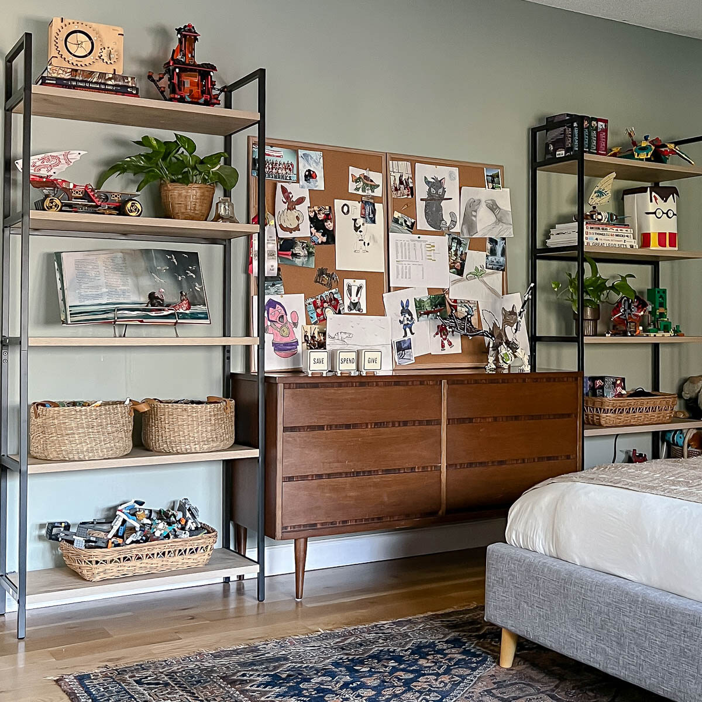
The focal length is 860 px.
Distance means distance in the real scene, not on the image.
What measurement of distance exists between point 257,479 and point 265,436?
161 mm

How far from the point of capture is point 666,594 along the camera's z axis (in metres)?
2.04

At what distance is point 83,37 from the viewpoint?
9.57 feet

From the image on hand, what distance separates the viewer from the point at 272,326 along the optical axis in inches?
137

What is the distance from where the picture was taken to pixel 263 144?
10.3 ft

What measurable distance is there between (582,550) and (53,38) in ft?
7.65

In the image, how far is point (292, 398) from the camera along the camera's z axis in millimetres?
3111

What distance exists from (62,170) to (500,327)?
1.97 metres

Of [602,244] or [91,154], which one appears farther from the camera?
[602,244]

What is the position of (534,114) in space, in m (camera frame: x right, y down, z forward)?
(0.89, -1.15, 4.16)

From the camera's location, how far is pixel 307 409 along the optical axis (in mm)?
3141

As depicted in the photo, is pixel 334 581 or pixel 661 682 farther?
pixel 334 581

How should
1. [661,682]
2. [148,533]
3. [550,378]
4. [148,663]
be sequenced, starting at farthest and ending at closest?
[550,378] → [148,533] → [148,663] → [661,682]

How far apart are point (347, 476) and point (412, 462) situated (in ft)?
0.94

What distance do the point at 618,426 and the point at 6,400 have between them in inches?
105

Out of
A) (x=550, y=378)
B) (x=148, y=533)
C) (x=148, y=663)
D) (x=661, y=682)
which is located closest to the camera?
(x=661, y=682)

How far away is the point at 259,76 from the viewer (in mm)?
3123

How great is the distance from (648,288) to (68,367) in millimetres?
2946

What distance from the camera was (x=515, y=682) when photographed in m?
2.39

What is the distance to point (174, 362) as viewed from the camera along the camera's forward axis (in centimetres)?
334

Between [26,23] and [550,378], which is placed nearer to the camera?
[26,23]

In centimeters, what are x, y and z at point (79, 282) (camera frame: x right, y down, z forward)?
(-97, -24, 305)

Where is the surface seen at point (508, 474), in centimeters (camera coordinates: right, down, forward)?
(66, 51, 358)
